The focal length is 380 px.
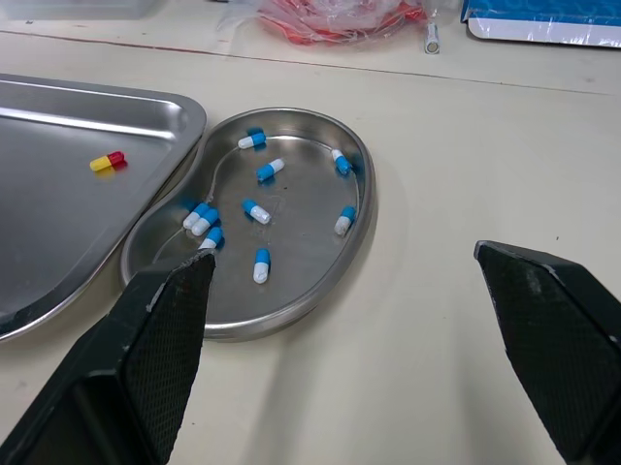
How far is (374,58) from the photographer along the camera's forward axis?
1.202ft

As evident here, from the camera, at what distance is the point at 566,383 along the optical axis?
6.8cm

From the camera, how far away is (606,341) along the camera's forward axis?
0.197 feet

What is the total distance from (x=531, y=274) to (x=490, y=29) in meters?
0.391

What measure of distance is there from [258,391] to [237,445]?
0.83 inches

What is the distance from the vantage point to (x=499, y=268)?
9.0cm

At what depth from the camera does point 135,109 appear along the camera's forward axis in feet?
0.956

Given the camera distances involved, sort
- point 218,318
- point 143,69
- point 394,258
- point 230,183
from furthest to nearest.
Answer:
point 143,69 > point 230,183 > point 394,258 > point 218,318

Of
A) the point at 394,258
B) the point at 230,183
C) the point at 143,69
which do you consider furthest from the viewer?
the point at 143,69

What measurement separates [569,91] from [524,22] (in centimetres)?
10.0

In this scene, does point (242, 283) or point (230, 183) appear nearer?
point (242, 283)

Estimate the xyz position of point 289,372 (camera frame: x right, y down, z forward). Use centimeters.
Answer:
(-0.9, 6.1, 16.3)

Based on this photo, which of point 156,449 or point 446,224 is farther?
point 446,224

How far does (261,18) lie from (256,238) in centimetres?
30.4

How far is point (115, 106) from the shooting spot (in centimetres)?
29.5

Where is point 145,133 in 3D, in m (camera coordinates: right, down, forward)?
(-0.128, -0.077, 0.292)

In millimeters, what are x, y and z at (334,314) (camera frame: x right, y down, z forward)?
(11, 39, 181)

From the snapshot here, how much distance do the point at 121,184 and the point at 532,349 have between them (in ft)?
0.833

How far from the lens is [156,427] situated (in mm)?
65

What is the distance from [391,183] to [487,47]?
9.48 inches

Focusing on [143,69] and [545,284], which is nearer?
[545,284]

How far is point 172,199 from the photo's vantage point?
0.215 meters

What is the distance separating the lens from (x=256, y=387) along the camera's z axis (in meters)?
0.160
